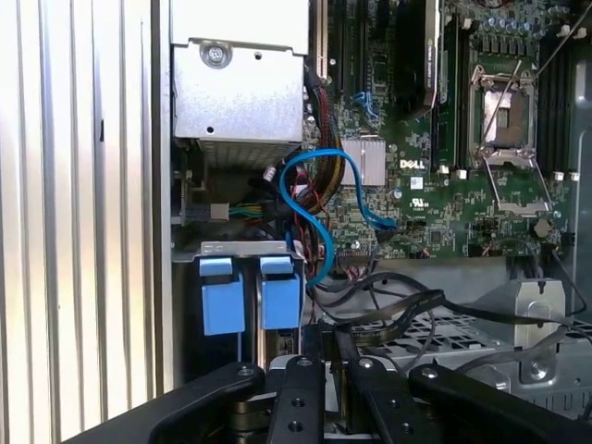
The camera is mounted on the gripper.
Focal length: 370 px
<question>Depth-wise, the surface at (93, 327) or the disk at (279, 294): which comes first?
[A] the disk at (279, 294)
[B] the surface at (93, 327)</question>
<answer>[A] the disk at (279, 294)</answer>
